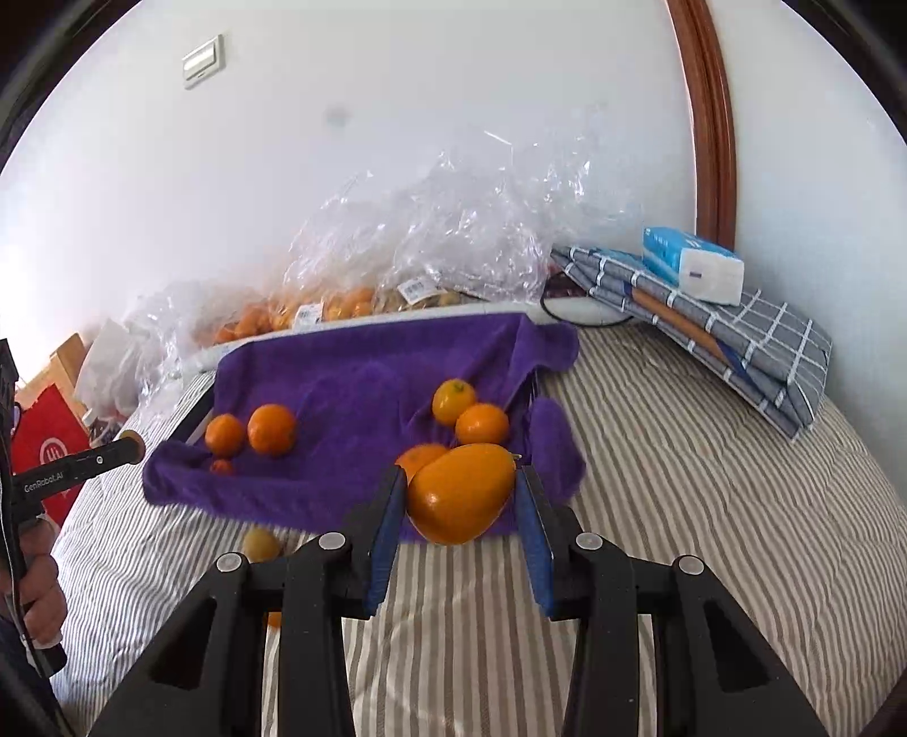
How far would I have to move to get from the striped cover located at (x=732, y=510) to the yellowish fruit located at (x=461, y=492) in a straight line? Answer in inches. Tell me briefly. Approximately 7.3 inches.
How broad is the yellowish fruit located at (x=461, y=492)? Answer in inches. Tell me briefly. About 1.7 inches across.
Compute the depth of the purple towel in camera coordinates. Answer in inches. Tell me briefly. Around 12.5 inches.
